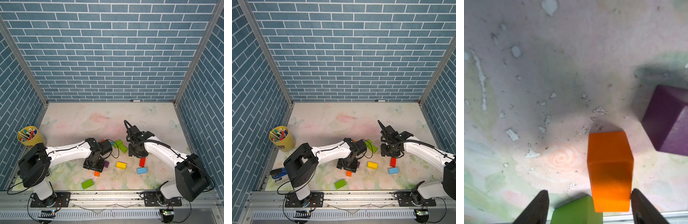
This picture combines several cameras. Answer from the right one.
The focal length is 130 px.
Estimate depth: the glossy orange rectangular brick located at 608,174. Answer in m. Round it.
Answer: about 0.08 m
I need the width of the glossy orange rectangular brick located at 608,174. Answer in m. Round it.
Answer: about 0.03 m
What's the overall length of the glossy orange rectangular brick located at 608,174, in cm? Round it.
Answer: about 6 cm
